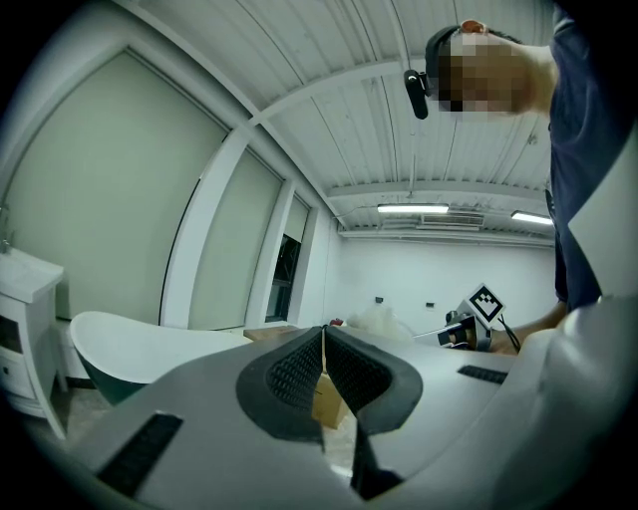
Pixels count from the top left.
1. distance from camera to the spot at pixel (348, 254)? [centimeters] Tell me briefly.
Looking through the camera, the spot at pixel (348, 254) is about 363.7cm away.
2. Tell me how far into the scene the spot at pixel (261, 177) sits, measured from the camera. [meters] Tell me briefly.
From the viewpoint of this photo, the spot at pixel (261, 177) is 1.662m away.
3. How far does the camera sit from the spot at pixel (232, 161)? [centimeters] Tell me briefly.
The spot at pixel (232, 161) is at a depth of 116.7cm.
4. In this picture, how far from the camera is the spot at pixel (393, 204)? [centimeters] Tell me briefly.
The camera sees the spot at pixel (393, 204) at a depth of 217.6cm.
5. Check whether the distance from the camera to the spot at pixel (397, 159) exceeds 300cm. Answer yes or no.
no
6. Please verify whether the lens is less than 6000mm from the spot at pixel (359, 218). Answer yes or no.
yes
